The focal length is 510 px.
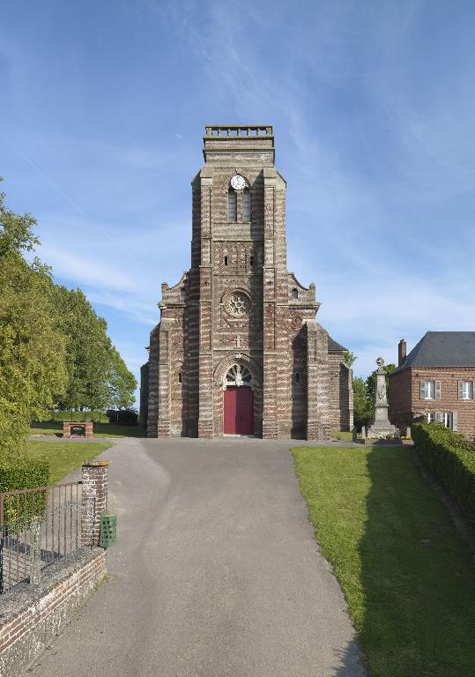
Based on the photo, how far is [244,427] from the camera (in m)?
29.5

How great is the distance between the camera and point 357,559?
39.2 feet

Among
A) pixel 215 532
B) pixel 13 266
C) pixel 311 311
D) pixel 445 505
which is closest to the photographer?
pixel 215 532

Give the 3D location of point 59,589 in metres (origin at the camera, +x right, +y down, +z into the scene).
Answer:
(-3.05, 4.29, 8.68)

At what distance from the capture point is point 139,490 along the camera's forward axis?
56.9 feet

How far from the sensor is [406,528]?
1426 cm

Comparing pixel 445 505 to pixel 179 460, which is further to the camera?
pixel 179 460

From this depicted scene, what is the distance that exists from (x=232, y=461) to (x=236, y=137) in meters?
19.7

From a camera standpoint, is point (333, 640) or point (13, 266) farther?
point (13, 266)

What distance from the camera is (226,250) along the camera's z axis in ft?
98.8

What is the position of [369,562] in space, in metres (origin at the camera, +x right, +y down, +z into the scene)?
(3.09, 5.24, 11.84)

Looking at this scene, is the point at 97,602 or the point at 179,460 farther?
the point at 179,460

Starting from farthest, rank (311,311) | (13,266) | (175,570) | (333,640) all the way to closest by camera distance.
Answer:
(311,311), (13,266), (175,570), (333,640)

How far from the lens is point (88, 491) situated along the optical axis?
1097 cm

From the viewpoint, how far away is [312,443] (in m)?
26.5

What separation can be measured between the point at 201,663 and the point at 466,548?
8.17 m

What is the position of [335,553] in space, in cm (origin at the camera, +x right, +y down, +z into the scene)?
(236, 518, 1224)

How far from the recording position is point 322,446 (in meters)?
24.9

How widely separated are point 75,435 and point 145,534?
1627 cm

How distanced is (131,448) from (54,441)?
4687 mm

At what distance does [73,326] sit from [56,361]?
77.9 ft

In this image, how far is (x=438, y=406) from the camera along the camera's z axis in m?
37.6

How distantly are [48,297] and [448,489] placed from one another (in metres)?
34.8
